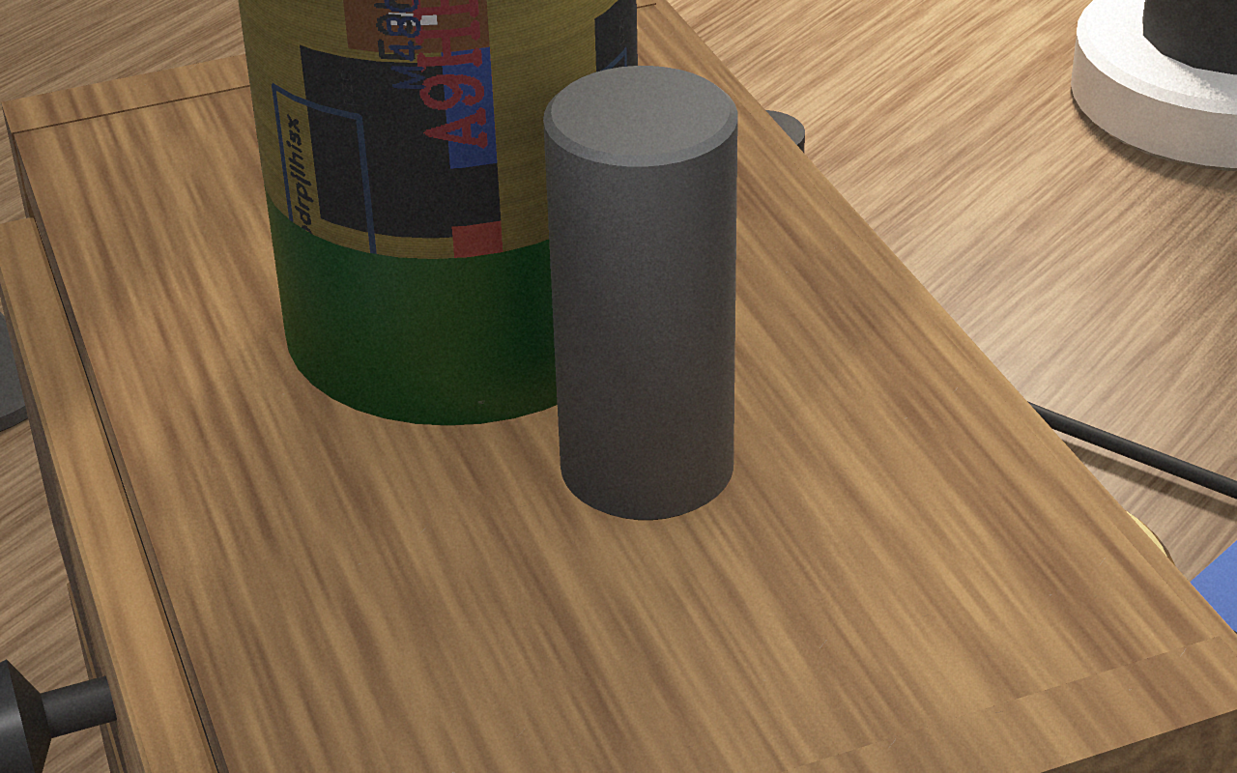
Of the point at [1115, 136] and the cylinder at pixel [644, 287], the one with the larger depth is the point at [1115, 136].
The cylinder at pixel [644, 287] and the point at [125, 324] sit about 14.1 centimetres from each other.
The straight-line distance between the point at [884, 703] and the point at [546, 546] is 7.2 centimetres.
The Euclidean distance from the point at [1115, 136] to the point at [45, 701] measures 66.5 centimetres.
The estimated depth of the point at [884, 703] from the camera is 37.6 centimetres.
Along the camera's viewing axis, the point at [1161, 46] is 100.1 centimetres out.
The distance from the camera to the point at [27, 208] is 54.9 centimetres.
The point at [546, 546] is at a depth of 41.0 centimetres.
